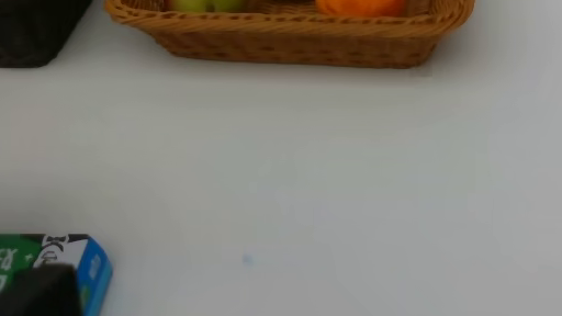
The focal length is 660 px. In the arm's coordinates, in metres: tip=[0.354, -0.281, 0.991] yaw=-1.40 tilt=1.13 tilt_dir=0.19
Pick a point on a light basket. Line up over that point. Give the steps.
Light basket: at (305, 41)
Going straight down, the gripper lands: below the image
Gap right in the image ≈ -0.029 m
Gap up in the image ≈ 0.346 m
Image right, in the arm's axes = (cos(yaw), sin(yaw)) = (cos(-1.40), sin(-1.40)) = (0.170, -0.985)
Image up, in the arm's axes = (-sin(yaw), cos(yaw)) = (0.985, 0.170)
Move = gap right × image right + gap up × image up = -0.029 × (0.170, -0.985) + 0.346 × (0.985, 0.170) = (0.336, 0.087) m
New position = tip + move = (0.354, -0.281) + (0.336, 0.087) = (0.690, -0.194) m
Distance to move = √(0.336² + 0.087²) = 0.347 m
Already lined up (within 0.02 m)? 0.347 ≥ 0.02, so no
